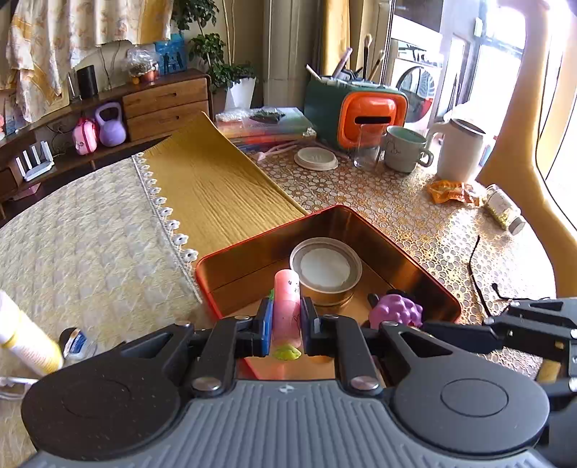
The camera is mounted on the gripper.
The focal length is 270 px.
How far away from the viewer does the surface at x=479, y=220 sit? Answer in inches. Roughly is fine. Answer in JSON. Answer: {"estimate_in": 16}
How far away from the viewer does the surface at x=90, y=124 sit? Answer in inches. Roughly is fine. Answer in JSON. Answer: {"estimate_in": 45}
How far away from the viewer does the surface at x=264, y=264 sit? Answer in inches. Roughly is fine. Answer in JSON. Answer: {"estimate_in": 11}
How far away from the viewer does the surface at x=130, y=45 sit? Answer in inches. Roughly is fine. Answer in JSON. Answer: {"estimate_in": 45}
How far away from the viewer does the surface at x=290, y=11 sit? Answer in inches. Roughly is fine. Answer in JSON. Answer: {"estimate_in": 45}
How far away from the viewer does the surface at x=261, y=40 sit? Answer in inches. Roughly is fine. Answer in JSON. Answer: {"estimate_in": 55}
